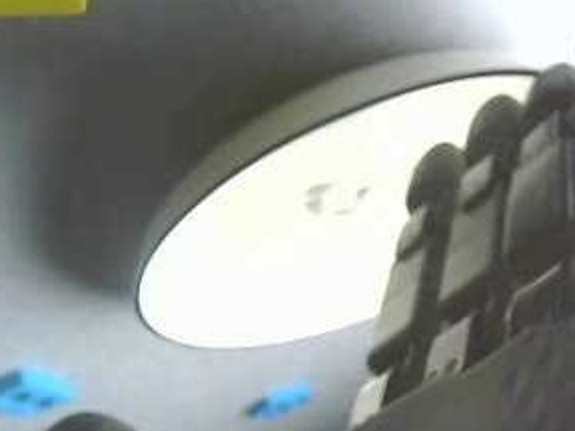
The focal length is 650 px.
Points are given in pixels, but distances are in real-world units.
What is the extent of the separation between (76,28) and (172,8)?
2.2cm

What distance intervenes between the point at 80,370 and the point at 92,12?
22.6 cm

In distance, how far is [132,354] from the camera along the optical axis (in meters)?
0.354

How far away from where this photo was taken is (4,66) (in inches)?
6.82

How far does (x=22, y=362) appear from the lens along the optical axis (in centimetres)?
31.5

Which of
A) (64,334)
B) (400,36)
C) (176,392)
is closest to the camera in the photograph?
(400,36)

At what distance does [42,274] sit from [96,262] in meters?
0.018

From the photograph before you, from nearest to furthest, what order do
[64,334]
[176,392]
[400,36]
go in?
[400,36] < [64,334] < [176,392]

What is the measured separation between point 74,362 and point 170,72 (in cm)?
19.5

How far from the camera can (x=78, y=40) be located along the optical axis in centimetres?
17.2

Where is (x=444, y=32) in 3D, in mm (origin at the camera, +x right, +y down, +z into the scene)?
(49, -57, 205)

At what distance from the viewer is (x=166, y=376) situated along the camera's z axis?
0.402 meters

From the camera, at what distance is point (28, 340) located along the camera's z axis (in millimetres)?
299

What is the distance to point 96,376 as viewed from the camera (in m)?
0.360

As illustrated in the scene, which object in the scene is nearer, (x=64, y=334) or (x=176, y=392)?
(x=64, y=334)

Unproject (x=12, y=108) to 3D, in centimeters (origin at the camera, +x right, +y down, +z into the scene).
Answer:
(-6.6, -2.6, 18.5)

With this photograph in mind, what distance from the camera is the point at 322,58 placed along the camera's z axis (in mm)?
200

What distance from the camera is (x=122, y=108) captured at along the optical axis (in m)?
0.196

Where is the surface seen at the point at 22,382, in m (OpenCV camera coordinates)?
(-0.115, 0.075, 0.319)

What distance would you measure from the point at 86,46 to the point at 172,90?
0.026m
